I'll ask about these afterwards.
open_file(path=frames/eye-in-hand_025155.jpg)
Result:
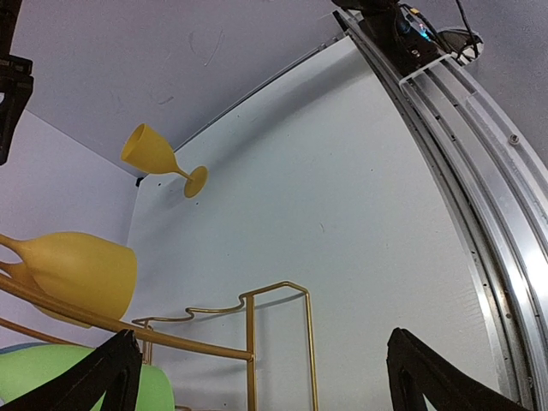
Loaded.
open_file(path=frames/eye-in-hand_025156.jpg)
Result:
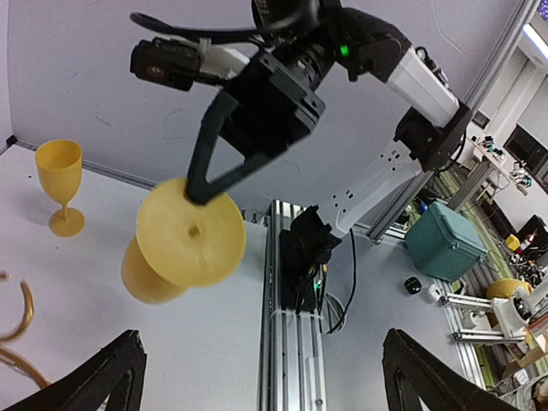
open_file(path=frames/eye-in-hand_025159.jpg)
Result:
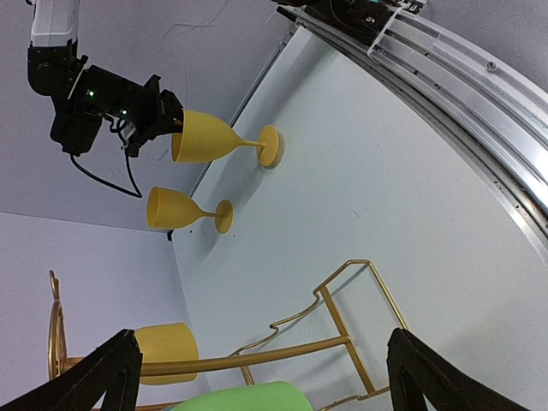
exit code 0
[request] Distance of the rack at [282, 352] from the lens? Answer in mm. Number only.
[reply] 242
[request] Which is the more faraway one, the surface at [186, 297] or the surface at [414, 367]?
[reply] surface at [186, 297]
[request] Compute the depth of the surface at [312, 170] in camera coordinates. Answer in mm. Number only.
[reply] 448
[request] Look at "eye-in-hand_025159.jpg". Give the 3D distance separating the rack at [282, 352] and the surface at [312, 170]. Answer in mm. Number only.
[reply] 283
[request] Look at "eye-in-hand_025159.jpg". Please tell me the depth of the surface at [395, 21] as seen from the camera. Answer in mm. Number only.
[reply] 332
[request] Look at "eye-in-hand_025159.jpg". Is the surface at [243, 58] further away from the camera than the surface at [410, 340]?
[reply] Yes
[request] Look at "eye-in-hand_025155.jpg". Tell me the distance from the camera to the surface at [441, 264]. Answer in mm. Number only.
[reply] 247
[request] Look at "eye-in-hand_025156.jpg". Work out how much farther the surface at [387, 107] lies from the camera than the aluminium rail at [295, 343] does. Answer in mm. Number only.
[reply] 92
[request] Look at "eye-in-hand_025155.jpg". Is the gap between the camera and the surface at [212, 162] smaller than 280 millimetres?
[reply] No
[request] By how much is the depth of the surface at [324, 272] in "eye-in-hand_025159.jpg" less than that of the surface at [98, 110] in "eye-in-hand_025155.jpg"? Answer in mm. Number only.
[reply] 262
